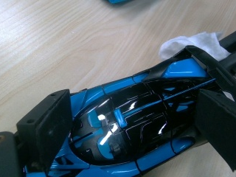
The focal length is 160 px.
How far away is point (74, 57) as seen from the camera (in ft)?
0.513

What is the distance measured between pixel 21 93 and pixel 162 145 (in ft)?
0.387

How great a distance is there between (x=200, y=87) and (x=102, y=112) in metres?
0.062

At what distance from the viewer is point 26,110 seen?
0.126 meters

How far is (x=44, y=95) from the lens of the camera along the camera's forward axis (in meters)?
0.133

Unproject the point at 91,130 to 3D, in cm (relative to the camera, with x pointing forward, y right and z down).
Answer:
(8.3, -1.4, 2.2)

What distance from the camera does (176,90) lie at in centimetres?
9.4

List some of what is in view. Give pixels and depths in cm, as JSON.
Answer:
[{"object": "toy car", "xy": [128, 124], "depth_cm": 7.9}]

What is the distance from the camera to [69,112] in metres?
0.085

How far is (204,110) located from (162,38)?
0.118 meters

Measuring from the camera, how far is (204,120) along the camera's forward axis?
0.267 ft

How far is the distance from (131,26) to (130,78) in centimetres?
10.5

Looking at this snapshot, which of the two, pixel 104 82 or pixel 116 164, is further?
pixel 104 82

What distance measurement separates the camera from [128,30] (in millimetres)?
181

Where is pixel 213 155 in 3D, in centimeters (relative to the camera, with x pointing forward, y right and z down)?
(11.6, 7.0, 4.9)

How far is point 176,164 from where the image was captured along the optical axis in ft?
0.368

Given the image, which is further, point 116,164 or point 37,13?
point 37,13

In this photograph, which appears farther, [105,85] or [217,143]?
[105,85]
